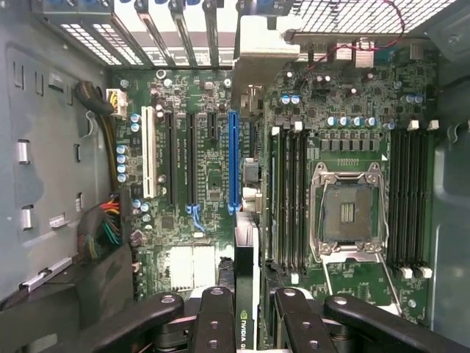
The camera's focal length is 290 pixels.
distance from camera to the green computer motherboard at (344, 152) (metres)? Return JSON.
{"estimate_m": 0.291}
